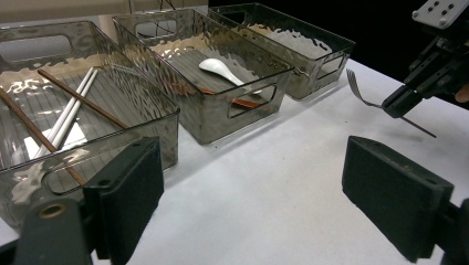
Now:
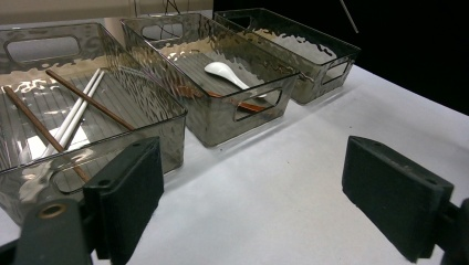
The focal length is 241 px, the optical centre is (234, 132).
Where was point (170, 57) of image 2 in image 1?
[165, 55]
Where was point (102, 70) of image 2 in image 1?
[95, 68]
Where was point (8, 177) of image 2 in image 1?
[1, 178]
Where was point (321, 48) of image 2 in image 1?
[316, 42]
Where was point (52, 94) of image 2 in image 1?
[45, 94]
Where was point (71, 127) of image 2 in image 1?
[64, 127]
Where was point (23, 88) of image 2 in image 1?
[15, 89]
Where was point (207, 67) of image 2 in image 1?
[201, 64]
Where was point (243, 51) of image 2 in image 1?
[238, 47]
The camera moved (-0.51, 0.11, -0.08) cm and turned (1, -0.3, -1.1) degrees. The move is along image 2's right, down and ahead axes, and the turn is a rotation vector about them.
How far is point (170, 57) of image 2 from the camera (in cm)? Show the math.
Match in image 1: (165, 55)
Lens distortion: small
Without the rotation = (165, 55) rotated by (-1, 0.3, 1.1) degrees = (168, 58)
Shift in x = 168 - 170 = -2 px, too small to triangulate
Depth ≈ 46.5 cm
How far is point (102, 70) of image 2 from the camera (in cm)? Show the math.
Match in image 1: (95, 68)
Lens distortion: small
Without the rotation = (95, 68) rotated by (-1, 0.3, 1.1) degrees = (99, 70)
Shift in x = 99 - 102 = -3 px, too small to triangulate
Depth ≈ 39.2 cm
